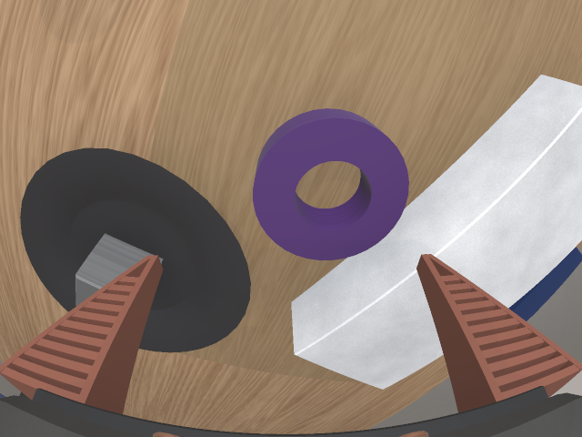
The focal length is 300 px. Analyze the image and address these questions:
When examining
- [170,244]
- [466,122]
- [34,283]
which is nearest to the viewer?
[466,122]

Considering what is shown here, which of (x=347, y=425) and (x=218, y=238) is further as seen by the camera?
(x=347, y=425)

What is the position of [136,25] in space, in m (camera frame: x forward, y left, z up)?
(0.097, 0.065, 0.081)

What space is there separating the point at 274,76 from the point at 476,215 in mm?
100

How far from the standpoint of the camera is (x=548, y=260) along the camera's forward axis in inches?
4.86

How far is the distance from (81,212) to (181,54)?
0.099 m

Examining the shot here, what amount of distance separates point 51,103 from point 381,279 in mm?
183

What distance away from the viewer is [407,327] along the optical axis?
139 mm

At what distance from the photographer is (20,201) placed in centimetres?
13.6

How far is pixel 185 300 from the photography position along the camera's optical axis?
17.2cm

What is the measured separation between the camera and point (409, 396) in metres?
0.275

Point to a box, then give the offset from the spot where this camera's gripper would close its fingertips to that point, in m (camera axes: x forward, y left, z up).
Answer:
(466, 225), offset (0.018, -0.072, 0.011)

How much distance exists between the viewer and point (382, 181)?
4.70 inches

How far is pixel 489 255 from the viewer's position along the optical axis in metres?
0.117

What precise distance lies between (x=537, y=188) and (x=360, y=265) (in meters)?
0.095

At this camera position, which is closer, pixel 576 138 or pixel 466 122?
pixel 576 138

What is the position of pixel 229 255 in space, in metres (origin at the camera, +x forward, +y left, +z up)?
(0.142, 0.029, -0.018)

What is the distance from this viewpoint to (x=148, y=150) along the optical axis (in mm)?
127

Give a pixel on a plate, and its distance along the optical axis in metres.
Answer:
(146, 223), 0.143 metres
